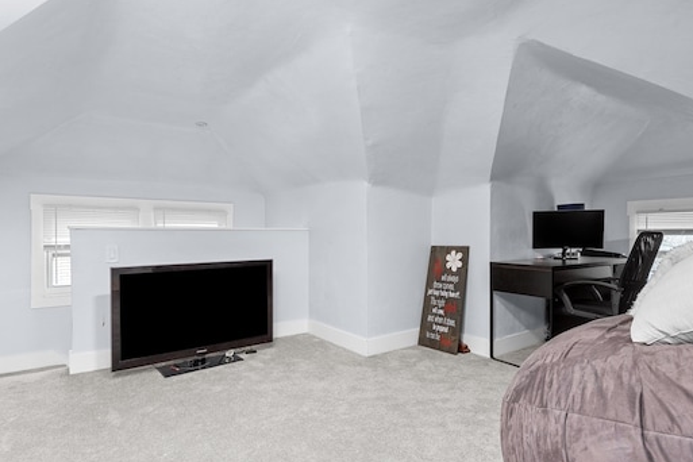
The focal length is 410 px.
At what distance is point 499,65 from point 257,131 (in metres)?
2.30

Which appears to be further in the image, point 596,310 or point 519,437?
point 596,310

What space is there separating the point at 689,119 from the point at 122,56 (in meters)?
4.43

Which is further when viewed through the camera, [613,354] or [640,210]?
[640,210]

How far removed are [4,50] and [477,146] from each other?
3.12m

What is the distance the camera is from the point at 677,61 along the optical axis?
219 centimetres

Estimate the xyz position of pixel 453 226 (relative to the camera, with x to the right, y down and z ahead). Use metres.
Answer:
(1.05, -0.04, 3.95)

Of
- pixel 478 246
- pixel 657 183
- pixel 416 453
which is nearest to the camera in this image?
pixel 416 453

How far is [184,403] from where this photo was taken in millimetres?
2614

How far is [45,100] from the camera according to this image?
324 cm

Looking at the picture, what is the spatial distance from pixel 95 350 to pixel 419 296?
2848 millimetres

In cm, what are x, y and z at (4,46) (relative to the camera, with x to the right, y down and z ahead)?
(-177, -95, 227)

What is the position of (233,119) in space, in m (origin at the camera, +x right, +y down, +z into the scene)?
(-1.09, -1.07, 4.08)

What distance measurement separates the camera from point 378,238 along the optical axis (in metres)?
3.77

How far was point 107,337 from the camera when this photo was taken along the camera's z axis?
3433 millimetres

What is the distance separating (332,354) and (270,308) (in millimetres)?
701

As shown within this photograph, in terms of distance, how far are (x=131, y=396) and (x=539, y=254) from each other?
12.3ft

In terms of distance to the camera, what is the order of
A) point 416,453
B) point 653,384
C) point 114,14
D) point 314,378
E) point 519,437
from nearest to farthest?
point 653,384
point 519,437
point 416,453
point 114,14
point 314,378

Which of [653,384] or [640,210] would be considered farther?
[640,210]

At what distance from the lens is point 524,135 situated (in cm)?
344

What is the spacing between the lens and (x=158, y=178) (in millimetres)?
4746

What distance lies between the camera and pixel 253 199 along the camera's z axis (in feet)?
17.5

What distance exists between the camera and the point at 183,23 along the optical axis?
2641 mm
